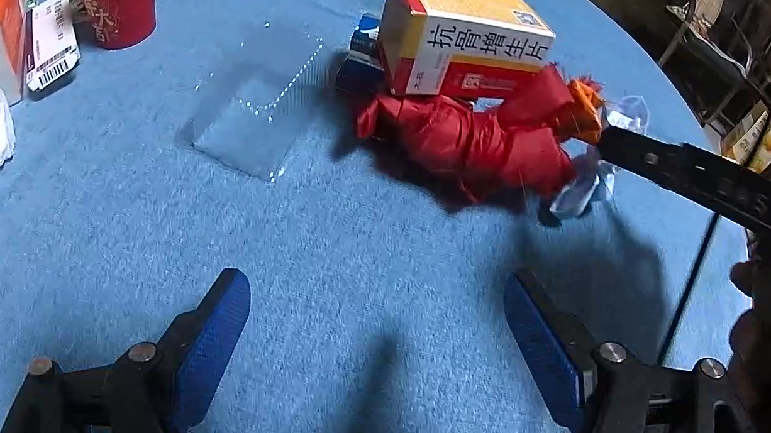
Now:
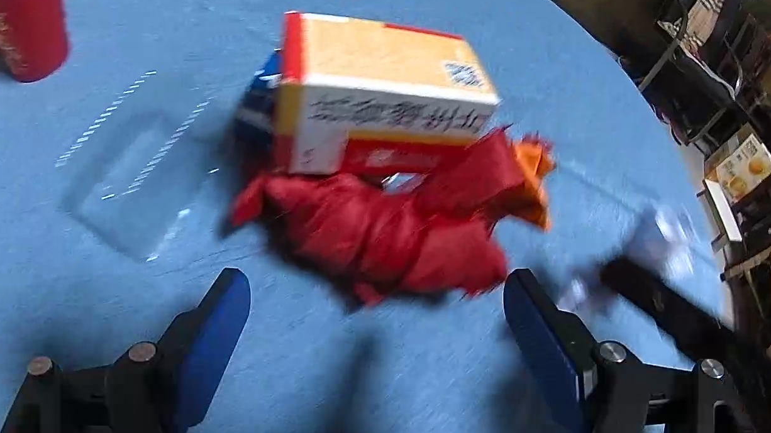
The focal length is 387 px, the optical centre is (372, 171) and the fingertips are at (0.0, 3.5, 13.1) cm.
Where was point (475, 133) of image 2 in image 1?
[539, 61]
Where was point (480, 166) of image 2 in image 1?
[546, 88]
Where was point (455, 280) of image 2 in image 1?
[535, 178]
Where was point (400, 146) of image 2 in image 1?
[486, 71]
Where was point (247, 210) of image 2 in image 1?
[365, 128]
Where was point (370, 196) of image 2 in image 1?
[465, 111]
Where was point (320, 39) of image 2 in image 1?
out of view
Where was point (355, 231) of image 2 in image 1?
[458, 136]
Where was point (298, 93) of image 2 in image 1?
[421, 22]
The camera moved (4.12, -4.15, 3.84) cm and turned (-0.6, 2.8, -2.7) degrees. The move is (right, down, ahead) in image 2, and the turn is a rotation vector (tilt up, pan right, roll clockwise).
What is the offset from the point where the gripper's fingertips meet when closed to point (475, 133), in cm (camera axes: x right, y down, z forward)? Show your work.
Same point in image 1: (539, 61)
Lens distortion: too large to triangulate
Depth ≈ 15.3 cm
Right of the camera = (x - centre x) × depth / focal length = (475 - 372) × 15.3 / 387 = 4.1 cm
Down from the camera = (y - centre y) × depth / focal length = (133 - 171) × 15.3 / 387 = -1.5 cm
Offset = (right, down, depth) - fingertips = (4.1, -1.5, 15.3) - (0.0, 3.5, 13.1) = (4.1, -5.0, 2.2) cm
Would the fingertips close on that exact spot? no
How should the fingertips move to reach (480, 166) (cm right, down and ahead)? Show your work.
Same point in image 1: (546, 88)
Lens distortion: too large to triangulate
Depth ≈ 15.5 cm
Right of the camera = (x - centre x) × depth / focal length = (480 - 372) × 15.5 / 387 = 4.3 cm
Down from the camera = (y - centre y) × depth / focal length = (166 - 171) × 15.5 / 387 = -0.2 cm
Offset = (right, down, depth) - fingertips = (4.3, -0.2, 15.5) - (0.0, 3.5, 13.1) = (4.3, -3.7, 2.4) cm
Would the fingertips close on that exact spot? no
